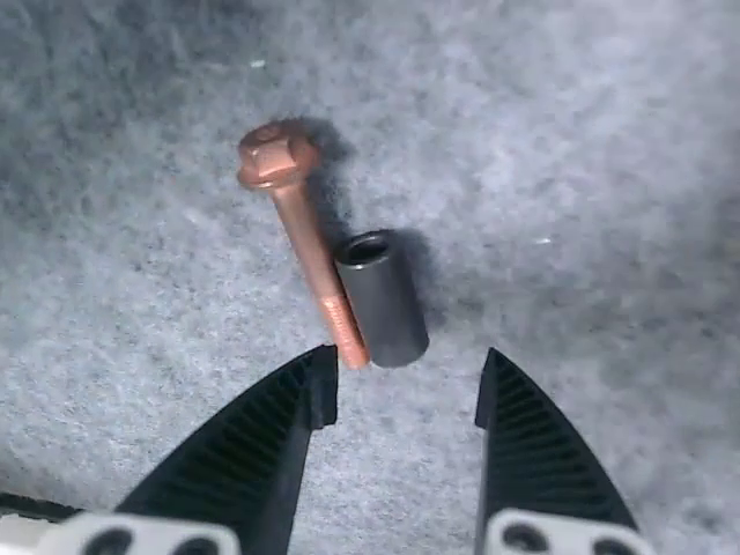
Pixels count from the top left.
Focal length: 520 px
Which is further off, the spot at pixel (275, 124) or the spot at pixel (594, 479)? The spot at pixel (275, 124) is deeper.
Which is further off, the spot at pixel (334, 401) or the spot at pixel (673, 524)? The spot at pixel (673, 524) is deeper.
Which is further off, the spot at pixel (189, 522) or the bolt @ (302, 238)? The bolt @ (302, 238) is deeper.
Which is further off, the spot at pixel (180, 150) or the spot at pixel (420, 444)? The spot at pixel (420, 444) is deeper.
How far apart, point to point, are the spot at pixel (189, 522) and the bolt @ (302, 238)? About 7.0 cm apart.
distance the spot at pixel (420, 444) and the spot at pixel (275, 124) It's about 11.9 cm.
